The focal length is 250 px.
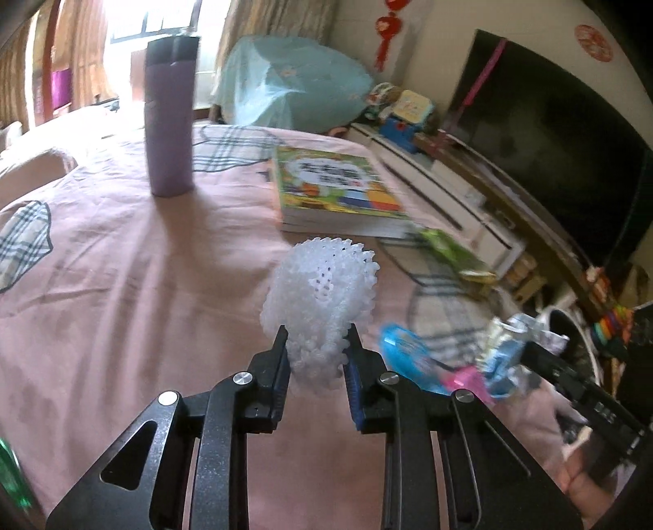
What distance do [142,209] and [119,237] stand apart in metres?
0.049

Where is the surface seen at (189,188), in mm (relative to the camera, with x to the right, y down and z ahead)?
(-154, -99, 274)

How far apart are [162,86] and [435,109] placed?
1.460 meters

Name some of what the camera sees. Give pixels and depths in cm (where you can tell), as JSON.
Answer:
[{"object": "pink bedspread", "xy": [123, 265], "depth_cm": 18.0}, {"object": "purple flask", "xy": [169, 118], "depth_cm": 20.2}, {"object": "TV", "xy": [551, 135]}, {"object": "white foam fruit net", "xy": [323, 298]}, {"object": "thick colourful book", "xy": [339, 192], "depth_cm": 28.8}]

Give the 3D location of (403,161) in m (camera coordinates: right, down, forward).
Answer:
(0.468, -0.559, 1.177)

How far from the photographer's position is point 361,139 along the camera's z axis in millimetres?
1357

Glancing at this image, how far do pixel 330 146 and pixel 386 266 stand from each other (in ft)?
0.981

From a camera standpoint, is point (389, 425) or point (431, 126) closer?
point (389, 425)

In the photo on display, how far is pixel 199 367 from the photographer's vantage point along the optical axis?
5.91 inches

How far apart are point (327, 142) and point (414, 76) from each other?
1440 millimetres

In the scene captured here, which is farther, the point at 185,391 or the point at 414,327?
the point at 414,327

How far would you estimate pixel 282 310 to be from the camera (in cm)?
10.1

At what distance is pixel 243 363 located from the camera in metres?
0.161

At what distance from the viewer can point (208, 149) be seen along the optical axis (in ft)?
1.166

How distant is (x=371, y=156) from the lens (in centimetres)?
47.2

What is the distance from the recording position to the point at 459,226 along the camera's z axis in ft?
3.341

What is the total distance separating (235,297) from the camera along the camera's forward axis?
194 millimetres
